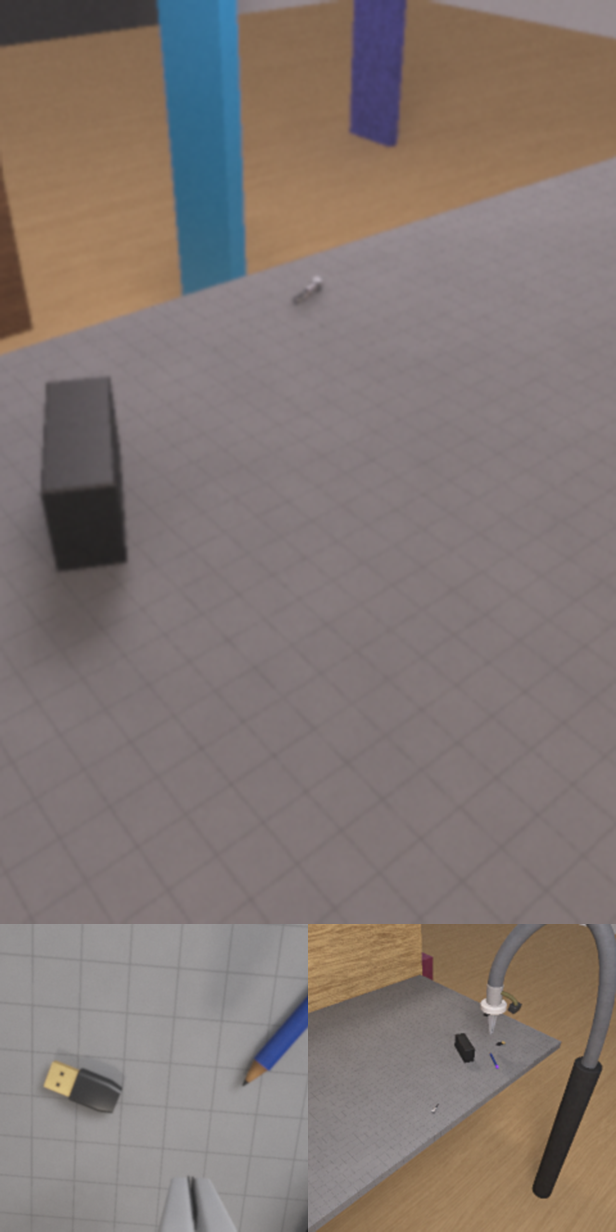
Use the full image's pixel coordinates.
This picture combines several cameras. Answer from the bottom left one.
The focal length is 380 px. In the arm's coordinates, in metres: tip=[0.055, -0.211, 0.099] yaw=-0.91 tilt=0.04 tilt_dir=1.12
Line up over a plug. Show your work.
Plug: at (83, 1086)
Spot straight below the gripper: (184, 1120)
Error right in the picture ≈ -0.045 m
Error up in the picture ≈ 0.016 m
Picture right, in the arm's axes = (cos(yaw), sin(yaw)) = (cos(-0.91), sin(-0.91)) = (0.614, -0.790)
Picture up, in the arm's axes = (-sin(yaw), cos(yaw)) = (0.790, 0.614)
Move = error right * picture right + error up * picture up = -0.045 * (0.614, -0.790) + 0.016 * (0.790, 0.614) = (-0.015, 0.045) m
Target = tip + move = (0.055, -0.211) + (-0.015, 0.045) = (0.040, -0.166) m
Distance to move = sqrt((-0.015)^2 + 0.045^2) = 0.047 m
Lined up before the move (within 0.02 m)? 0.047 >= 0.02, so no
